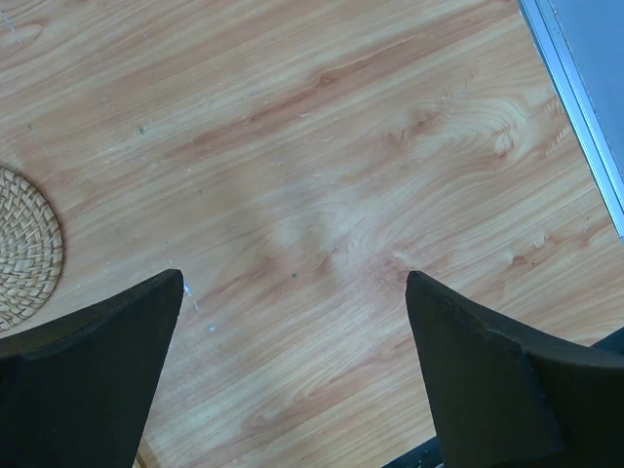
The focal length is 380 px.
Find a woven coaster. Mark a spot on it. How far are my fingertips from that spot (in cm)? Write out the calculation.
Where the fingertips would meet: at (292, 281), depth ≈ 14.9 cm
Woven coaster: at (31, 238), depth ≈ 23.4 cm
Forward = object depth − fingertip depth = 23.4 − 14.9 = 8.5 cm
Right of the fingertips ≈ -16.7 cm
Down from the fingertips ≈ -1.5 cm
Total distance = √(forward² + right² + down²) = √(8.5² + (-16.7)² + (-1.5)²) = 18.8 cm
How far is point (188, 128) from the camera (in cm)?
24.2
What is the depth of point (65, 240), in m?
0.237
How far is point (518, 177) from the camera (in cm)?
26.6
